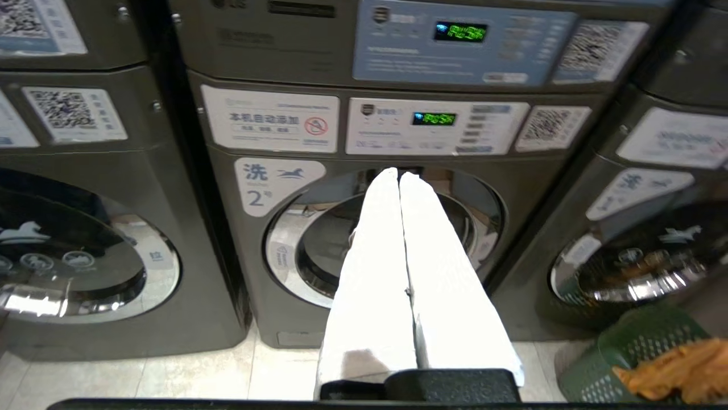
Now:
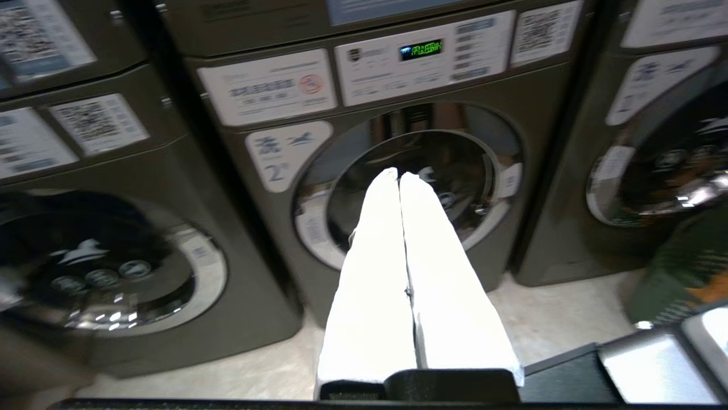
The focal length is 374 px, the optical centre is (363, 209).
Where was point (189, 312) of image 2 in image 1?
[129, 310]
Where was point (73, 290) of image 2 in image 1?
[3, 268]
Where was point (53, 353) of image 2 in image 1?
out of view
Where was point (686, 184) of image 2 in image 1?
[636, 278]
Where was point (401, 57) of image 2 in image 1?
[413, 121]
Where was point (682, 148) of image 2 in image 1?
[641, 249]
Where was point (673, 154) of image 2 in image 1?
[635, 252]
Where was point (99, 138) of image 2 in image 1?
[70, 128]
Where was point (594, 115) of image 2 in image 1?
[573, 206]
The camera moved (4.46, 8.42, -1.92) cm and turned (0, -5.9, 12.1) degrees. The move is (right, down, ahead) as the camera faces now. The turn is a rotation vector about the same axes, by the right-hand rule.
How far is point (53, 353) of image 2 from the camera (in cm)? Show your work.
In image 1: out of view, so can't triangulate
Estimated depth ~ 107.6 cm
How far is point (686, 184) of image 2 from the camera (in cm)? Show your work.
In image 1: (636, 278)
Lens distortion: small
Without the rotation = (636, 278) rotated by (0, 5.9, -12.1) degrees = (709, 216)
Disparity in y = 216 - 184 = 32 px
Pixels from centre = 216 - 209 = 7 px
Depth = (focal length * move down - pixels from centre * move ahead) / disparity = (374 * 8.42 - 7 * (-1.92)) / 32 = (3149.08 - (-13.44)) / 32 = 3162.52 / 32 = 98.8 cm
